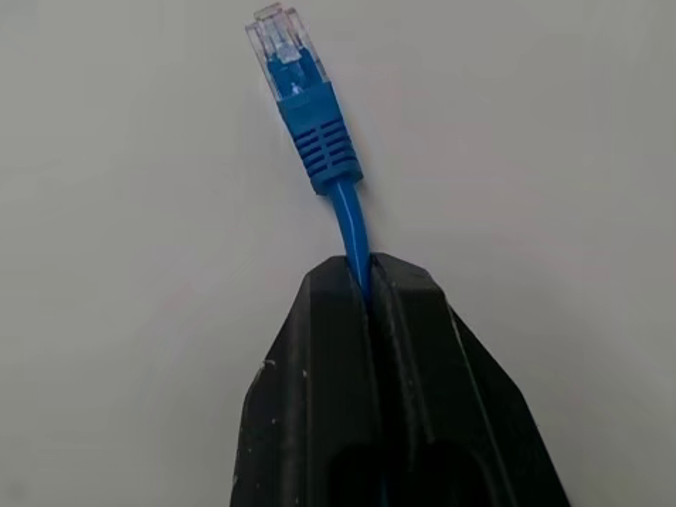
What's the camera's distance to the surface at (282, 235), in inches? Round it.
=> Approx. 4 inches.
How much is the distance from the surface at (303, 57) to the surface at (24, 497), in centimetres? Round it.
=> Approx. 10 centimetres.
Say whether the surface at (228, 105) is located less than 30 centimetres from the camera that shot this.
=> Yes.
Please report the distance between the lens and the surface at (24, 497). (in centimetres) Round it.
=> Approx. 10 centimetres.
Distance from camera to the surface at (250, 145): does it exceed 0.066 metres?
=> Yes.
